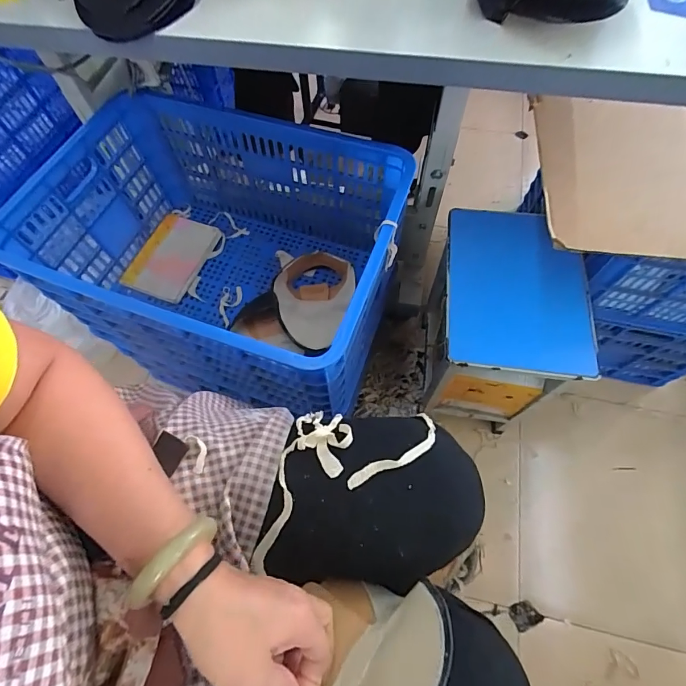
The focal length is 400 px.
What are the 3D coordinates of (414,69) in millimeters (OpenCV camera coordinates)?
(92, -356, 494)

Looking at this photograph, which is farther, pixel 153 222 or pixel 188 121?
pixel 153 222

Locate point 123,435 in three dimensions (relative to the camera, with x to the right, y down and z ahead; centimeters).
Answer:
(-16.7, 6.8, 31.0)

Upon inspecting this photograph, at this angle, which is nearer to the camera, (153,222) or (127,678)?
(127,678)

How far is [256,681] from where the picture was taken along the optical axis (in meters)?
0.259

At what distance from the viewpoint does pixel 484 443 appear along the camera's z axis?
1.033 m

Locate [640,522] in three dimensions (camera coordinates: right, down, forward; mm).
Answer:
(655, 389, 940)

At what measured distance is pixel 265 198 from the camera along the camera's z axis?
882 mm

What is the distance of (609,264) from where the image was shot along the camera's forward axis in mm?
713

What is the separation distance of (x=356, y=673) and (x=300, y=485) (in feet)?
0.440

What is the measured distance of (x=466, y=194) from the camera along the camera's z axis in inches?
56.32

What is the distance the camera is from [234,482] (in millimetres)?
360

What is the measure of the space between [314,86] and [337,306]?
0.978 m

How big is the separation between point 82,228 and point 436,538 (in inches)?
31.56

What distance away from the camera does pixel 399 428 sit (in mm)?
404

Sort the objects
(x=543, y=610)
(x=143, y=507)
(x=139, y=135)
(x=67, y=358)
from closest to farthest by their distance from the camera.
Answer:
(x=143, y=507)
(x=67, y=358)
(x=139, y=135)
(x=543, y=610)

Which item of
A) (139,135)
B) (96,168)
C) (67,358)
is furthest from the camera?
(139,135)

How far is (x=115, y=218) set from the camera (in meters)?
0.817

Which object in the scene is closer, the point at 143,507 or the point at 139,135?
the point at 143,507

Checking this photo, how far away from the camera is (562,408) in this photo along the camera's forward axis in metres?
1.064

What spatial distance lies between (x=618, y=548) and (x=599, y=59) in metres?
0.950

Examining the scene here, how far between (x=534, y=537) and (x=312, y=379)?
714 mm

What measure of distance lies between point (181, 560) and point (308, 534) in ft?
0.385
